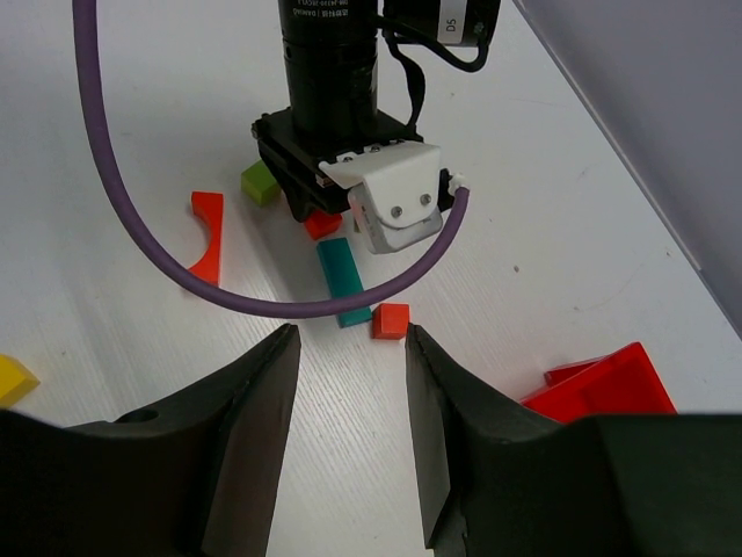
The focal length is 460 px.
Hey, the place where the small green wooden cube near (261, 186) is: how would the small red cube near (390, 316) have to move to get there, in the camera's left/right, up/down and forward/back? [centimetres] 10.6 centimeters to the left / 10.7 centimeters up / 0.7 centimeters forward
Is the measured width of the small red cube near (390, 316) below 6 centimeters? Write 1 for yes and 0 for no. 1
